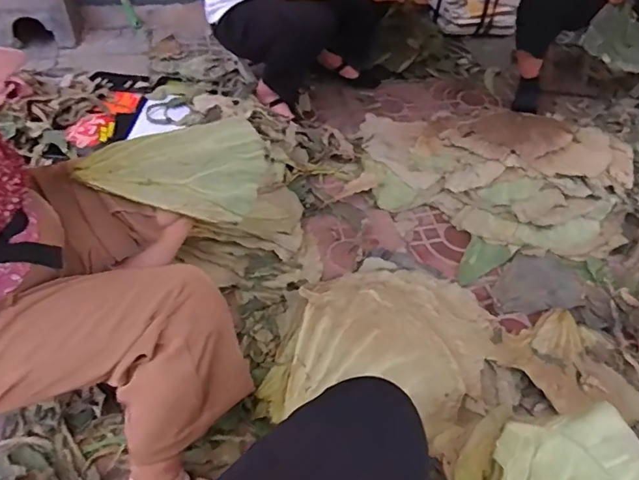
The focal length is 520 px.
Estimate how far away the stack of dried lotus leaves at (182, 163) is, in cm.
91.8
